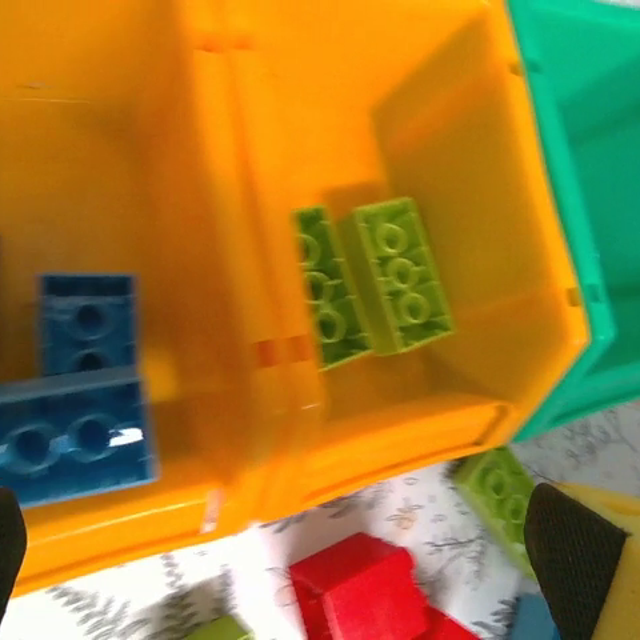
Suppose a fan blew on the long blue brick at <55, 439> from the side that faces the centre of the picture. Which way would it get pushed, right or left?
left
Numbering the items starting from the image's left edge, which gets number 1, the long blue brick at <55, 439> or the square lime green brick at <384, 239>?
the long blue brick
